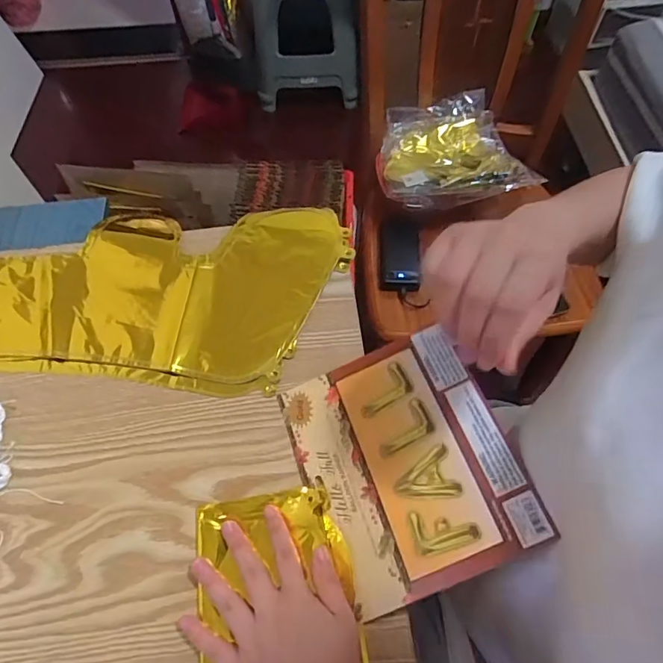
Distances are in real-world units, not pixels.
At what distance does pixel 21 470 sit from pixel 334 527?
0.28 m

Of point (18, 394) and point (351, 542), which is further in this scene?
point (18, 394)

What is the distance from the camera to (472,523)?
1.123 ft

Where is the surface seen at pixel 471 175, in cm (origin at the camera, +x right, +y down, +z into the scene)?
(26.9, -29.9, 91.7)

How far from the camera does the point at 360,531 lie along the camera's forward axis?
0.38 meters

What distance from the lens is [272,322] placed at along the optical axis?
1.567ft

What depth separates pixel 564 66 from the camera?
1.06m

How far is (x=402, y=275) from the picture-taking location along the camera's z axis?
0.89m

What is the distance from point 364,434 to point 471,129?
0.83m

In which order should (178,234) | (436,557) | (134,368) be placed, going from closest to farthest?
(436,557)
(134,368)
(178,234)

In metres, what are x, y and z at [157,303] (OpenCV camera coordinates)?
(-0.180, -0.029, 0.495)

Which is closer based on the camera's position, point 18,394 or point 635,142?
point 18,394

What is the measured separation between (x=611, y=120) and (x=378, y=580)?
1853mm

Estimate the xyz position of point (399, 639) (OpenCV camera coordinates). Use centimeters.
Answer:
(5.0, 22.6, 35.1)

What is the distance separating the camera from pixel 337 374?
0.44 metres

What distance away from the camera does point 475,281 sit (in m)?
0.27

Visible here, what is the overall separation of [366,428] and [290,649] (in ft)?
0.55

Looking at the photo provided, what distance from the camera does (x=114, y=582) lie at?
372 millimetres

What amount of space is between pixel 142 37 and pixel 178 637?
2336 millimetres

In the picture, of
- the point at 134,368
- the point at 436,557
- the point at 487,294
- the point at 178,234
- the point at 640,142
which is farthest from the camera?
the point at 640,142

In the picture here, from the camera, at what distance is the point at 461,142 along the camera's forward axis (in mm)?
996

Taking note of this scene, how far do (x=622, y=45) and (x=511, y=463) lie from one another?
70.23 inches

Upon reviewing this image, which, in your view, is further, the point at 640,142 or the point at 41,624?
the point at 640,142
